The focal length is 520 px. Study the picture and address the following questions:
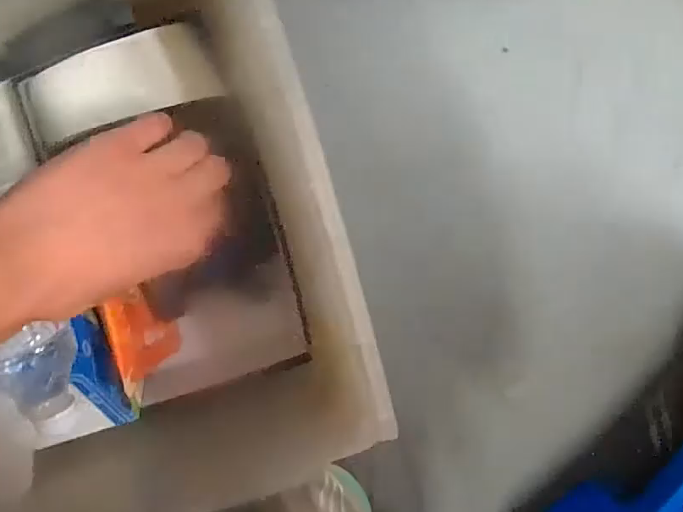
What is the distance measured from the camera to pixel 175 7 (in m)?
0.258

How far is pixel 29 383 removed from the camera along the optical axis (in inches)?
9.62

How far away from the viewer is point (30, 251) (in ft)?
0.578

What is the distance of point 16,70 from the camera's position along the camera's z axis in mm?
242

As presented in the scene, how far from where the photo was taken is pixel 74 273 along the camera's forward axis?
197mm

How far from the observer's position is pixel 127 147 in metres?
0.220

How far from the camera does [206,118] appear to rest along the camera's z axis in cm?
33.9

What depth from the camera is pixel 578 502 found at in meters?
0.552

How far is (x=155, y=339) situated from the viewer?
13.37 inches
